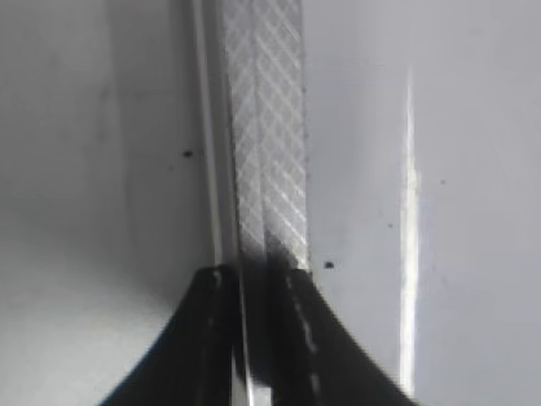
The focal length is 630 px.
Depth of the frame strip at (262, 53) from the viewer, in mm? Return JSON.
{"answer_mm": 105}

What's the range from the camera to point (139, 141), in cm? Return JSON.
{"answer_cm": 11.1}

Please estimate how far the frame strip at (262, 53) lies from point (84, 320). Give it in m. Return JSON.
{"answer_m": 0.059}

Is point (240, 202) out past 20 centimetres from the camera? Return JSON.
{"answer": false}

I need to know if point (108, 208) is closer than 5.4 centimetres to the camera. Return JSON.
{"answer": false}

